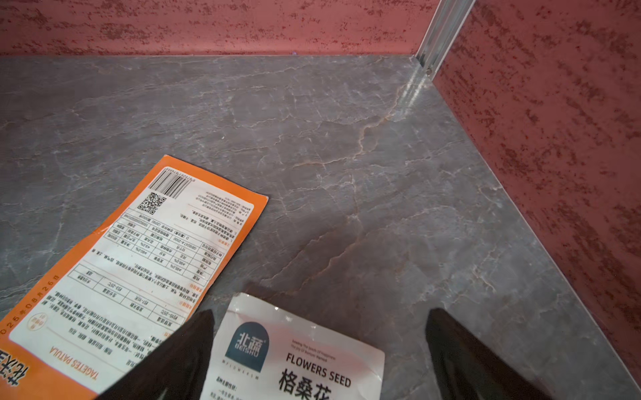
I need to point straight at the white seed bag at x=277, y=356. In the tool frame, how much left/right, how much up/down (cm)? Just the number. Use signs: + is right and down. (-2.7, 6.8)
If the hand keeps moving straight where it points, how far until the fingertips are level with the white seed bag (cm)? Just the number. 2.7
